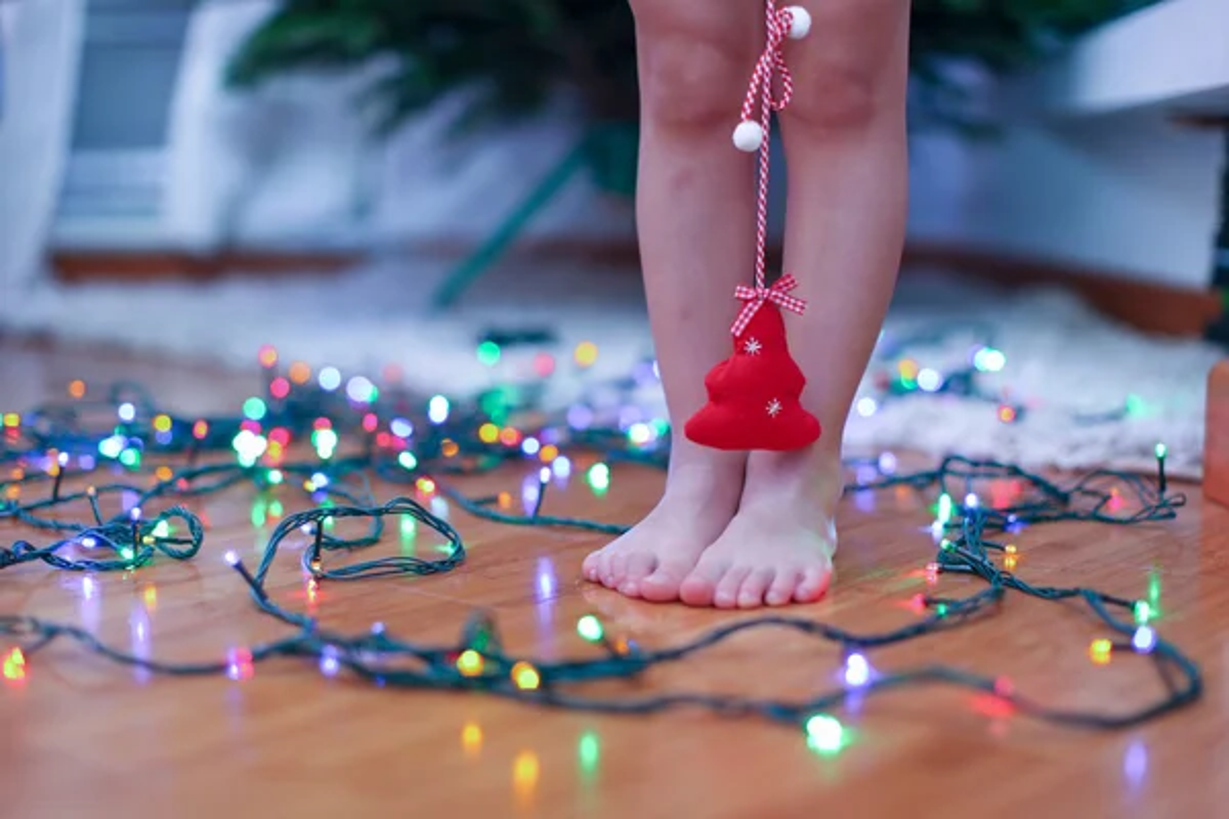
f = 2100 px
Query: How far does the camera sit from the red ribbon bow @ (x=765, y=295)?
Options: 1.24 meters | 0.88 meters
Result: 1.24 meters
